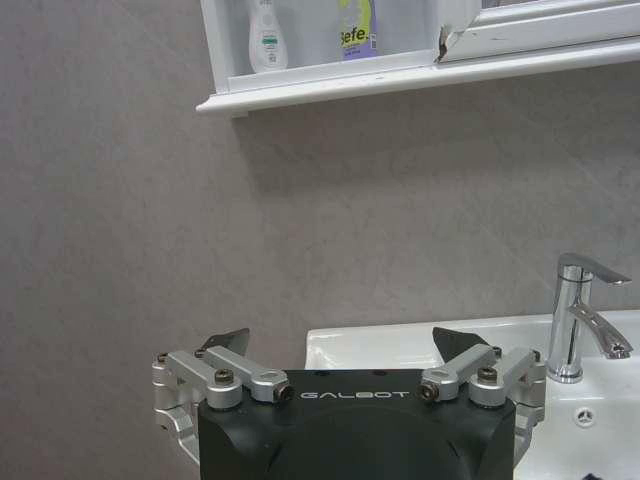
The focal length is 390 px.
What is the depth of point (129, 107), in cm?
61.5
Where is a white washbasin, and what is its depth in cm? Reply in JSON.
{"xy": [570, 449], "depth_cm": 54.3}
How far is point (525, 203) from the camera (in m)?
0.592
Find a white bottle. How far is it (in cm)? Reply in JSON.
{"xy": [267, 47], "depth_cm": 49.9}
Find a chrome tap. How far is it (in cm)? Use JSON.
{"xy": [576, 269], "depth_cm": 51.6}
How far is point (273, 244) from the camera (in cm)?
65.2
